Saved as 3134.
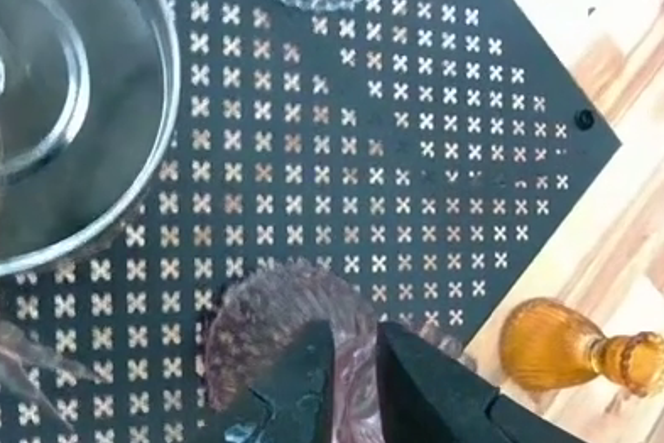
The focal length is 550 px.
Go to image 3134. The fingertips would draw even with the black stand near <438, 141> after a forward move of 131 mm.
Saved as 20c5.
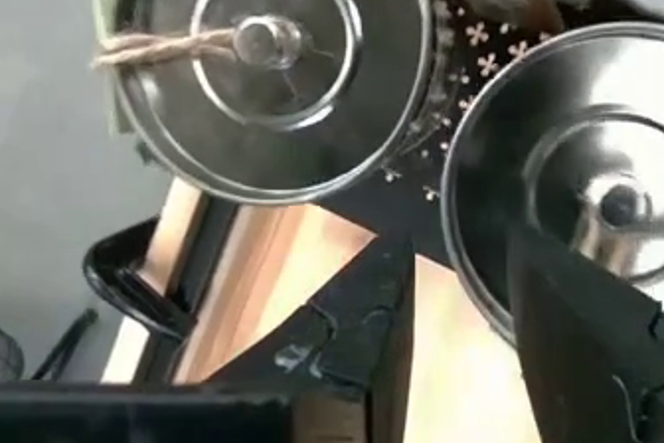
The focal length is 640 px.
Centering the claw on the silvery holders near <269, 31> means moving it 40 mm left and 33 mm up.
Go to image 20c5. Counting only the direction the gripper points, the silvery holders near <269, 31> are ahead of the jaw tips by 46 mm.
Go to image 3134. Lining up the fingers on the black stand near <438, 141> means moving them 43 mm right and 26 mm up.
